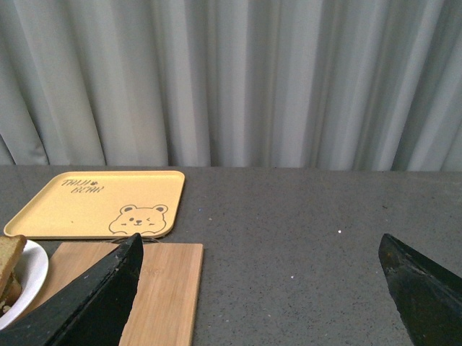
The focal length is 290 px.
the plate seen at (x=31, y=269) lateral side relative to the gripper - Left
Vertical direction from the tool axis to the plate seen at (x=31, y=269) in wrist view - Down
TCP to the plate seen at (x=31, y=269) along tool axis - 21 cm
